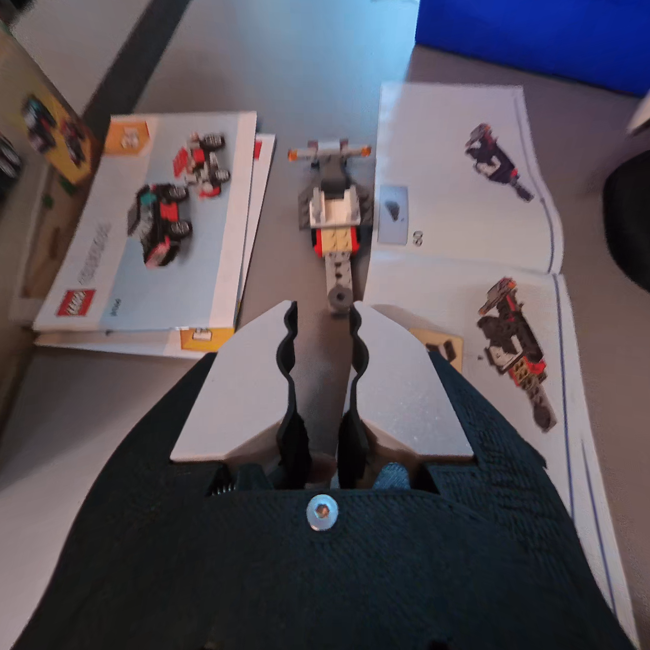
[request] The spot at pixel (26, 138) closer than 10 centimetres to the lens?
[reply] No.
